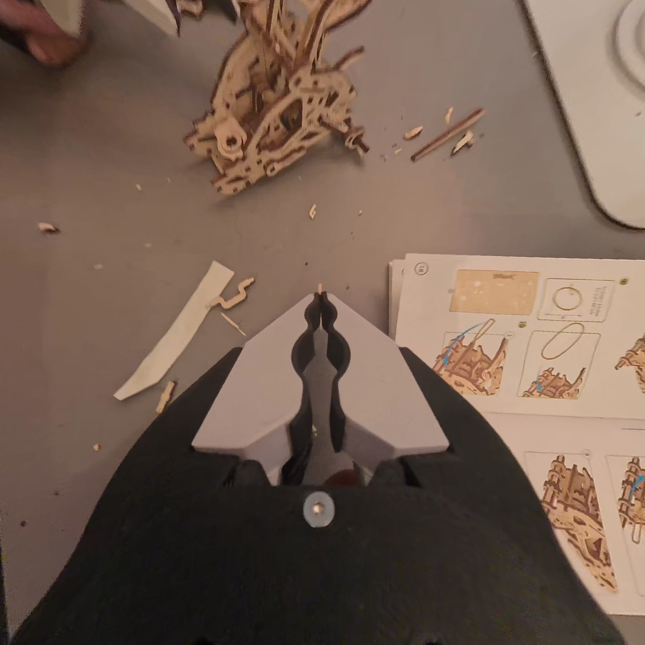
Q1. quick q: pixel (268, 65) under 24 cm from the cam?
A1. yep

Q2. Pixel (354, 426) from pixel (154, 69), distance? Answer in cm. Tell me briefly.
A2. Roughly 26.1 cm in a straight line.

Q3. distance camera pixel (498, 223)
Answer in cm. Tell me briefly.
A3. Somewhere near 17.1 cm.

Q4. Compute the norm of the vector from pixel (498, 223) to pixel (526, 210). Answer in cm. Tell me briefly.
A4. ~2.0 cm

